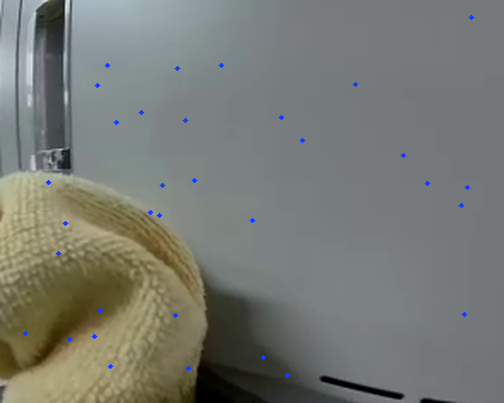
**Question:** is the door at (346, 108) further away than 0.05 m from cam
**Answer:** yes

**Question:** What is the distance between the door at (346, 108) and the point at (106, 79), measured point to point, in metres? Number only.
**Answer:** 0.089

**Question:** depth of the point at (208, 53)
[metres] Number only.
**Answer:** 0.080

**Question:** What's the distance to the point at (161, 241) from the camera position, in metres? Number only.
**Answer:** 0.073

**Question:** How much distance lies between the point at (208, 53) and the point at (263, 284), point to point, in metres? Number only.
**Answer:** 0.077

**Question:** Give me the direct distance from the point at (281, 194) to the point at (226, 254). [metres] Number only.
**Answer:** 0.027

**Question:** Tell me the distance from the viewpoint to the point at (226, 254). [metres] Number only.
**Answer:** 0.086

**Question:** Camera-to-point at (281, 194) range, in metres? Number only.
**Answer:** 0.079

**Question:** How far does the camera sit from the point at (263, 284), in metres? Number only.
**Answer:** 0.083

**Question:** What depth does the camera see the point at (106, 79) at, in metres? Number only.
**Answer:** 0.091

